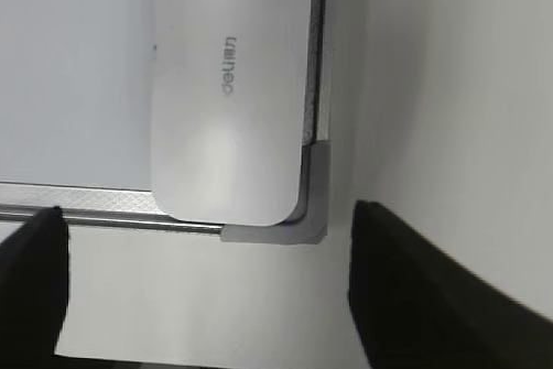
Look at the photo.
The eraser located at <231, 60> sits 113 mm from the gripper's fingertips.
